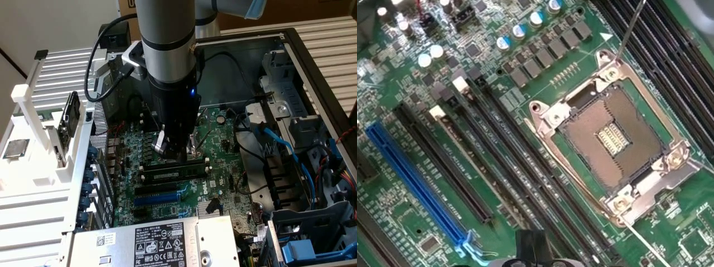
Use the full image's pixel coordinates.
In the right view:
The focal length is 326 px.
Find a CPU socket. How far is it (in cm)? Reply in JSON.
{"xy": [616, 138], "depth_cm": 21.6}
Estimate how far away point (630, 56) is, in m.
0.217
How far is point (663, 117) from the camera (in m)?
0.218
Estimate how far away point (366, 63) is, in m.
0.205
